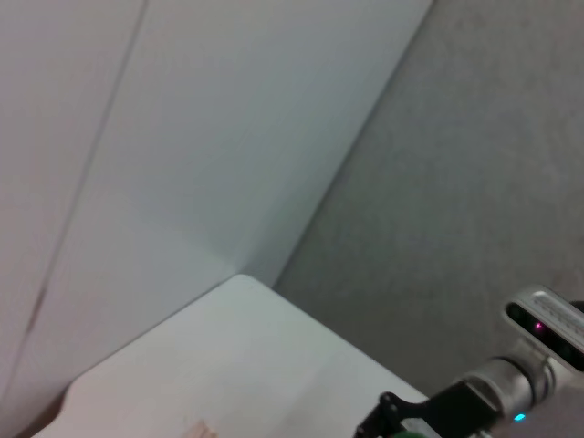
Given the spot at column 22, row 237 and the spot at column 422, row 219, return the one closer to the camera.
The spot at column 22, row 237.

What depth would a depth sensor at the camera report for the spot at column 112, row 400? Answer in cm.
Approximately 56.1 cm.

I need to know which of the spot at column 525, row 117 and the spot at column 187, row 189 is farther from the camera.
The spot at column 525, row 117.

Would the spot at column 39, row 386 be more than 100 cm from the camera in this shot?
No.

